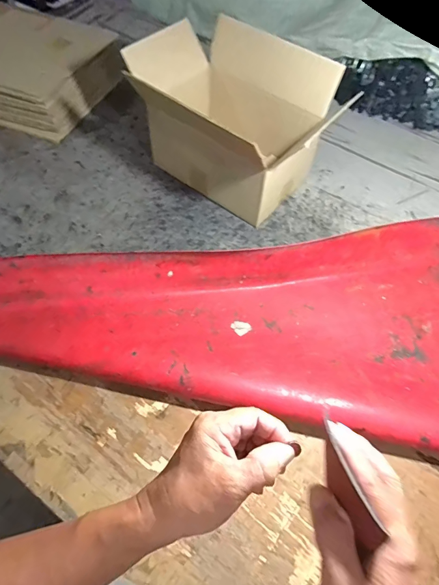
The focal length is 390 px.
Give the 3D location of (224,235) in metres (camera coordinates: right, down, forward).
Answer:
(0.010, -0.122, 0.823)

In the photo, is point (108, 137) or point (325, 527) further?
point (108, 137)

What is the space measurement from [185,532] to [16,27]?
1290 mm

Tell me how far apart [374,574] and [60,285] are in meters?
0.613

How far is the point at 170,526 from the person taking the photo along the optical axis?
0.899ft

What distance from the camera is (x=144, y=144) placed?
97.1cm

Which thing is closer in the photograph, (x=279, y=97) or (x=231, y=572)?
(x=231, y=572)

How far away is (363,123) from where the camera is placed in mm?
1050

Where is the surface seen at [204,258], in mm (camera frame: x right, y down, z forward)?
(-27, -63, 710)

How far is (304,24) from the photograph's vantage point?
3.729 feet

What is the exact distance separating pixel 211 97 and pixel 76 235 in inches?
17.66

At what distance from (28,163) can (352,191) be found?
0.767m

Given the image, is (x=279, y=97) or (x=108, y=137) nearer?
(x=279, y=97)

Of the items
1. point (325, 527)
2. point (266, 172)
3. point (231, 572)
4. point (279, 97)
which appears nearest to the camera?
point (325, 527)

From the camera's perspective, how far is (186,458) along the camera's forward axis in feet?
0.942

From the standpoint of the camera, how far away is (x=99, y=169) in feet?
3.001

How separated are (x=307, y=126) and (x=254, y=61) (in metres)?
0.180

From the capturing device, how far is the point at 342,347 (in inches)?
26.80

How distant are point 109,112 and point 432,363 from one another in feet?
3.206

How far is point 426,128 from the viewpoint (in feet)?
3.339

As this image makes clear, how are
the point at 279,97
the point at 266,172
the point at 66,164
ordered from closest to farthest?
1. the point at 266,172
2. the point at 279,97
3. the point at 66,164

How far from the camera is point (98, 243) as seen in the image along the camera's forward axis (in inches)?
31.37

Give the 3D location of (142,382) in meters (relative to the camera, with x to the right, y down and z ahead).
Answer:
(-0.119, 0.140, 0.598)
